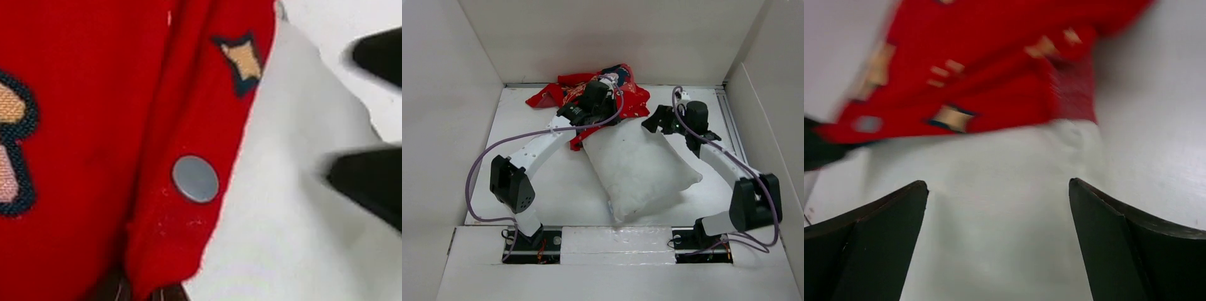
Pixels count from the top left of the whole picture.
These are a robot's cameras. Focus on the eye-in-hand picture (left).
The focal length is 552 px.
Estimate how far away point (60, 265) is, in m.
0.143
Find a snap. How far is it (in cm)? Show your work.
Position in the image: (195, 178)
Endpoints: (172, 168), (217, 190)
Apparent size = sqrt((217 - 172)^2 + (190 - 168)^2) = 50 px
Real size ≈ 1.4 cm
Depth = focal length * real size / apparent size = 552 * 1.4 / 50 = 15.5 cm
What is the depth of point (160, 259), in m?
0.133
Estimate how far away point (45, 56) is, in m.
0.146
